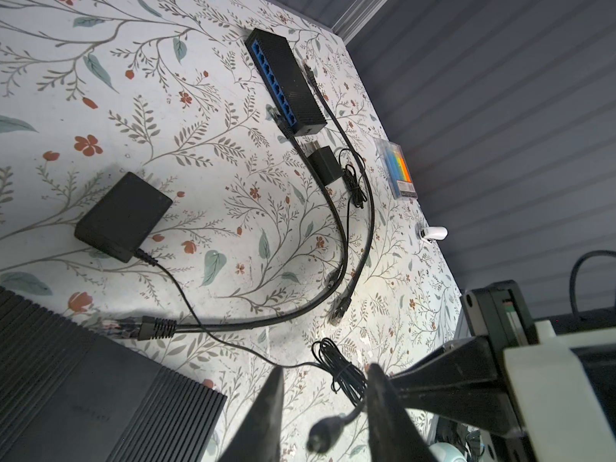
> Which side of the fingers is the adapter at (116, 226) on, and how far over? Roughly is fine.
left: 14 centimeters
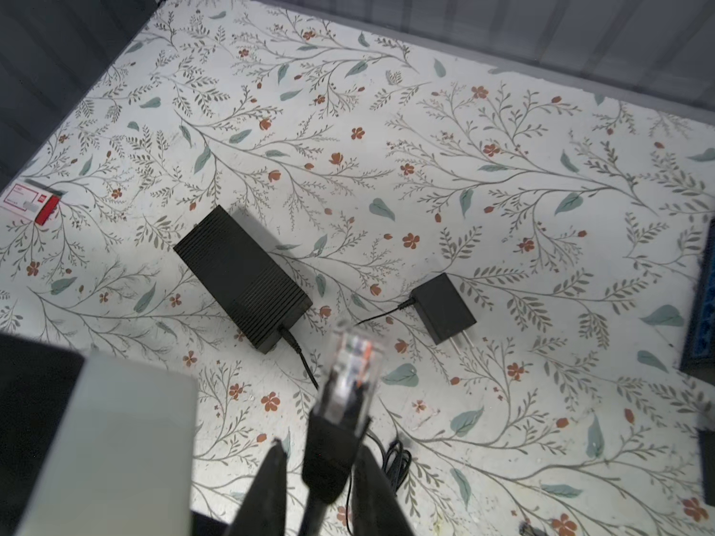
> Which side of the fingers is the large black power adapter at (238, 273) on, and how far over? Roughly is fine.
left: 8 centimeters
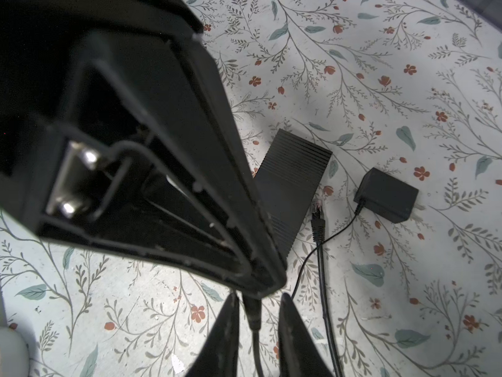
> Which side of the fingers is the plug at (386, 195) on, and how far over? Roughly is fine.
right: 13 centimeters
